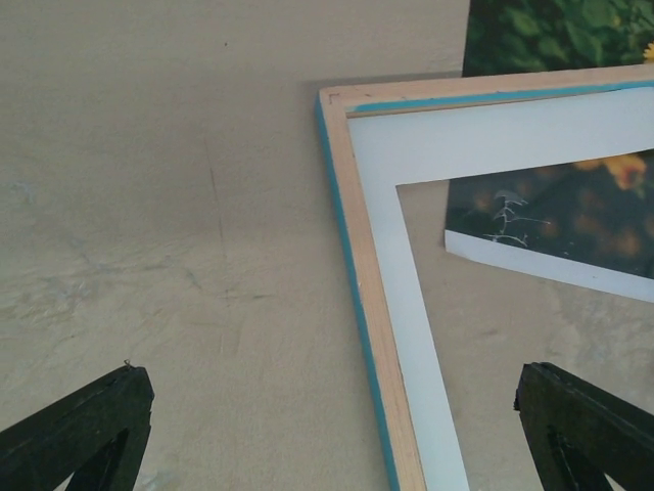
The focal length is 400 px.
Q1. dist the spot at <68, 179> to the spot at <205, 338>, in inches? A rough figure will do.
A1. 5 in.

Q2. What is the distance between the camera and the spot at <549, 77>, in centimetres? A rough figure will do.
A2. 28 cm.

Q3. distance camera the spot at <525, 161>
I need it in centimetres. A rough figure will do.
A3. 28 cm.

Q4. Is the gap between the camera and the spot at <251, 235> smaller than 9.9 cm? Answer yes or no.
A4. No.

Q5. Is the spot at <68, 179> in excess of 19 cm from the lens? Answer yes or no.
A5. Yes.

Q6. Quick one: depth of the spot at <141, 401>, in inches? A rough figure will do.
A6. 4 in.

